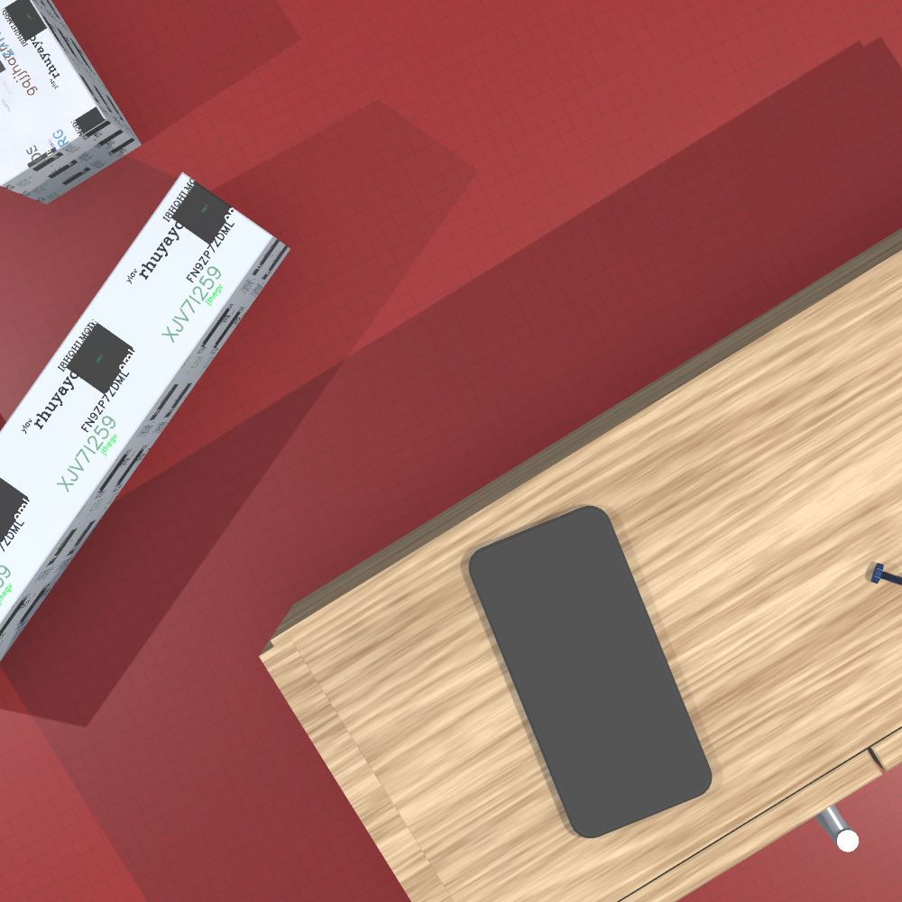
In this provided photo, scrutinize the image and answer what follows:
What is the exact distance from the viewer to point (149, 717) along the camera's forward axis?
186.2 centimetres

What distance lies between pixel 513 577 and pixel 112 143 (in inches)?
13.46

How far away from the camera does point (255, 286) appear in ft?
5.877

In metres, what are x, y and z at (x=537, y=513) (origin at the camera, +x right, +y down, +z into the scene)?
(0.041, 0.030, 1.615)

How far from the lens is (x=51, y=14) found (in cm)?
176.3

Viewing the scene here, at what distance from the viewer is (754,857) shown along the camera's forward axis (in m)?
1.865

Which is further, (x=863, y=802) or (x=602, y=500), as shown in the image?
(x=863, y=802)

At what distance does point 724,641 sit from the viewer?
1616mm

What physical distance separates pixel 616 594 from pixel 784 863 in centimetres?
31.9

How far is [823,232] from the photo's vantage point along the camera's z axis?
6.089 ft

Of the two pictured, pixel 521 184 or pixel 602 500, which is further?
pixel 521 184

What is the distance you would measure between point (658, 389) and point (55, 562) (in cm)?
32.2

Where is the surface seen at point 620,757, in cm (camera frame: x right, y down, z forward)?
(8.0, 14.5, 160.9)

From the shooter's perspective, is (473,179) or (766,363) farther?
(473,179)

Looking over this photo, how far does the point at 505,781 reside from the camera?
63.70 inches

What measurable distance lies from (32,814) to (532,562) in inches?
15.70

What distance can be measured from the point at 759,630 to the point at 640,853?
0.120 m

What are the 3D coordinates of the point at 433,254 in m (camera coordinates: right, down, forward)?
(-0.010, -0.107, 1.856)

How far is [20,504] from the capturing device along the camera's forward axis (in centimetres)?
167.2

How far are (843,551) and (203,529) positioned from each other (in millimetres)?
404

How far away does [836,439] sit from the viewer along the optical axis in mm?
1614
